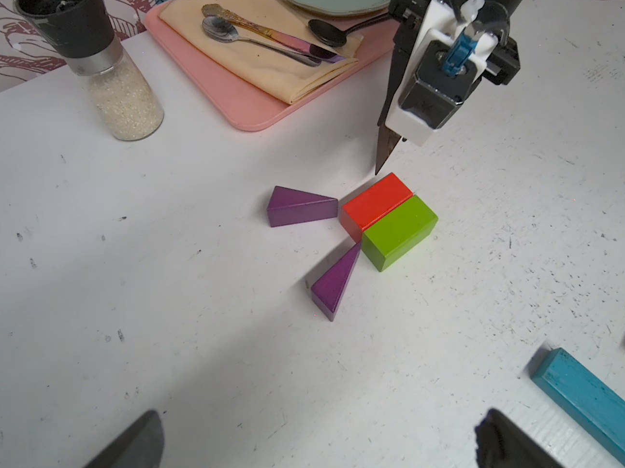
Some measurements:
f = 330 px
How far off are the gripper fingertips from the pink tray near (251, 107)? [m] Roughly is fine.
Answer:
It's 0.35 m.
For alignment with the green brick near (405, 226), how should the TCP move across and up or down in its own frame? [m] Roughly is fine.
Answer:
It's 0.07 m right and 0.03 m down.
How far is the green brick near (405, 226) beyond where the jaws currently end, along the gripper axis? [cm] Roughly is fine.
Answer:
Looks like 19 cm.
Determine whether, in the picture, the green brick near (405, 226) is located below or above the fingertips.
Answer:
The green brick near (405, 226) appears above the fingertips in the picture.
